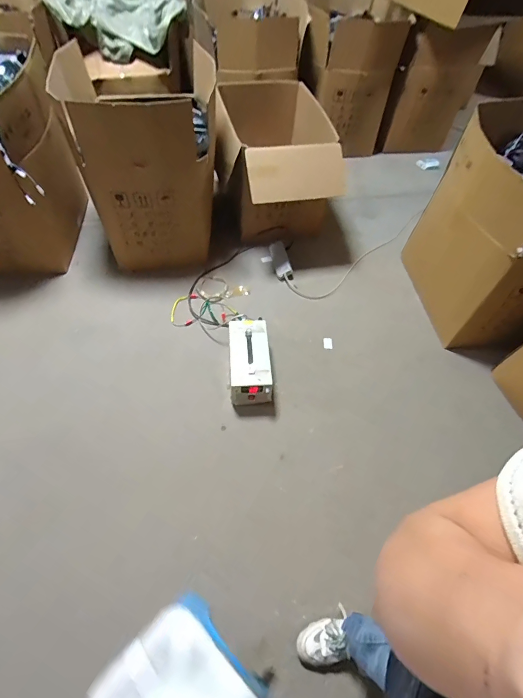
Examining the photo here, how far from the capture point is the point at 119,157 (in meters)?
1.293

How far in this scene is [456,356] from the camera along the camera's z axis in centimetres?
159.8

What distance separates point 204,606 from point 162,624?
0.137m

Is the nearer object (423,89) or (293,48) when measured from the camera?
(293,48)

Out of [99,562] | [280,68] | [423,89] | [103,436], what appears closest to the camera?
[99,562]

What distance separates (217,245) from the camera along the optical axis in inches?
77.08

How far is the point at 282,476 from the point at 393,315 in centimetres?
89.5

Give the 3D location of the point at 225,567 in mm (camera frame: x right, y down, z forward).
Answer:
(-112, 681, 1140)

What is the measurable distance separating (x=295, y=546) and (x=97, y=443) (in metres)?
0.980

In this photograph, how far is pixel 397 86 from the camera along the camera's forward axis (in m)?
2.066

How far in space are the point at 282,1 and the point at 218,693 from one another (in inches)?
107.94

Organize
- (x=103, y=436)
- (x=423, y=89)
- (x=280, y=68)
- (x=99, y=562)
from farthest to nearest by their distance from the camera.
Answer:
1. (x=423, y=89)
2. (x=280, y=68)
3. (x=103, y=436)
4. (x=99, y=562)

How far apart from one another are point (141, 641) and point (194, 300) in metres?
1.199

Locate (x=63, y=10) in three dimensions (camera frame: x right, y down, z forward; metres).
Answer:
(-0.833, -1.420, 1.538)

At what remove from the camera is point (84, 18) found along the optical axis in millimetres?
1567

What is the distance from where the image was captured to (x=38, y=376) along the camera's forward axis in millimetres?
1829

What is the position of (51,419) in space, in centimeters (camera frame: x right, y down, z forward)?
(-102.6, 34.3, 178.4)

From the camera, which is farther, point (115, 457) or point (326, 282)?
point (326, 282)

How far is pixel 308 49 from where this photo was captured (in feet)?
5.862

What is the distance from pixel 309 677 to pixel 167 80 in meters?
2.408

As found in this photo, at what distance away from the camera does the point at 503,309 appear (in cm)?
136.4

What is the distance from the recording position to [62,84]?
50.14 inches
